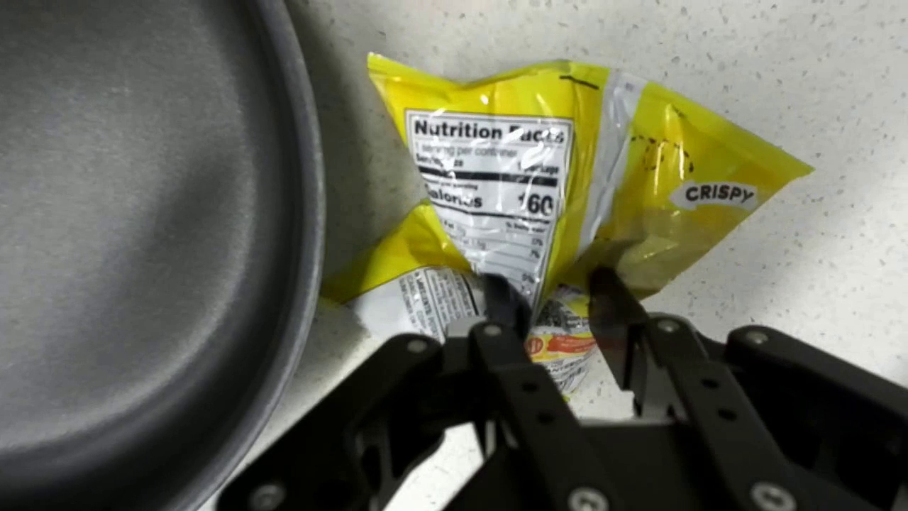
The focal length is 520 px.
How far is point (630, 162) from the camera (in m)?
0.145
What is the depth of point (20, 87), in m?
0.178
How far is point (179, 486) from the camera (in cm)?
16.9
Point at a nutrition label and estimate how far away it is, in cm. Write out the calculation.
Location: (493, 158)
Edge pixels: (481, 271), (490, 115)
Apparent size = √((490 - 481)² + (271 - 115)²) = 156 px
Real size ≈ 4.8 cm
Distance from the camera = focal length × real size / apparent size = 520 × 4.8 / 156 = 16.0 cm
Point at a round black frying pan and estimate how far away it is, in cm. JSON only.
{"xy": [162, 189], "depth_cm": 19.2}
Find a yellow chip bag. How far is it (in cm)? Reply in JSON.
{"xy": [584, 171], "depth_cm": 14.4}
